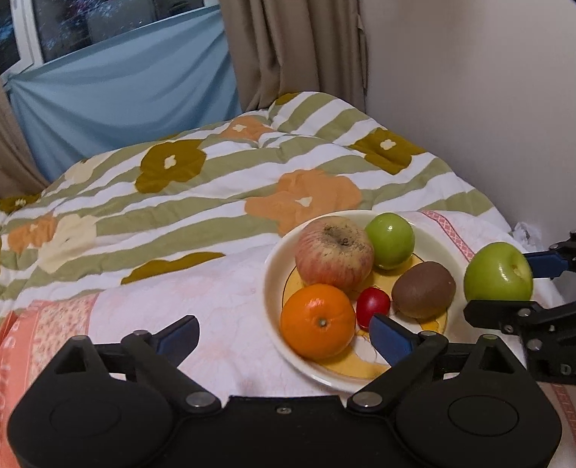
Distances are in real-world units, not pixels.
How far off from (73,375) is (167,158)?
900 mm

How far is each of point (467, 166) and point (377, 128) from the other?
359 millimetres

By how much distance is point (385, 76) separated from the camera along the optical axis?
108.9 centimetres

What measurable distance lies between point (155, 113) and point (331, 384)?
1422 mm

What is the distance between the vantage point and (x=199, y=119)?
1304mm

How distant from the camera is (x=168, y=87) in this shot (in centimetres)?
115.5

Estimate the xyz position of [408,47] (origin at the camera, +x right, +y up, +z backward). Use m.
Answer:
(0.480, 0.756, -0.874)

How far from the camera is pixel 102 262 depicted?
2.014ft

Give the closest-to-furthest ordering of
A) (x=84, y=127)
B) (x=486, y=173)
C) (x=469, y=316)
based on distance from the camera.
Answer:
(x=469, y=316), (x=486, y=173), (x=84, y=127)

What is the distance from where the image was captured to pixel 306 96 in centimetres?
101.8

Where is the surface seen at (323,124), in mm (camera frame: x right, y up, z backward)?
(127, 401, -972)

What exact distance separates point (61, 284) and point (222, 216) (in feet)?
1.597

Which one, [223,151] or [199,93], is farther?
[199,93]

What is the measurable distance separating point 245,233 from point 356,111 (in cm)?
67.8

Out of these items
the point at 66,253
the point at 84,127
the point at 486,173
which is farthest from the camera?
the point at 84,127

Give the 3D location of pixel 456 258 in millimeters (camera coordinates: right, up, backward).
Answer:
(169, -22, -247)

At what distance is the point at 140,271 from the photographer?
1.879 feet

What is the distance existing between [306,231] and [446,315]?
0.510 ft

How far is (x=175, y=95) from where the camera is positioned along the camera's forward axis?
3.916ft

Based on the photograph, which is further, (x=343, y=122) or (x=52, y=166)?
(x=52, y=166)

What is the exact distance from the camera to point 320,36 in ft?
3.492

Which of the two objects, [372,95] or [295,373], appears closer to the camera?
[295,373]

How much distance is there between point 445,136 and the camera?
35.96 inches
